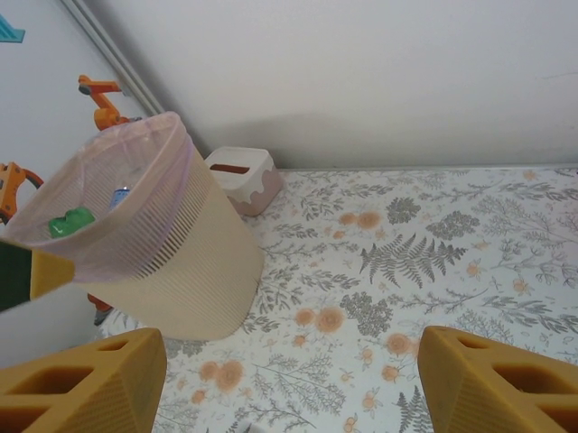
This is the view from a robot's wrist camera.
Tell me how far into the scene the spot at [380, 96] sits, measured from the camera. (in centimetres) Leave out the unit.
=> 63.7
I'd like to know which is nearer the camera: the spot at [371, 327] or the spot at [2, 137].
=> spot at [371, 327]
Compare the depth of the spot at [499, 179] and the spot at [339, 421]. Which is farther?
=> spot at [499, 179]
The spot at [161, 329] vs the spot at [557, 205]: is the first one nearer the camera? Answer yes or no.
=> no
How far do you reckon the spot at [161, 329] is from the spot at [557, 205]? (in centimetres) Leave out the unit.
=> 62.4
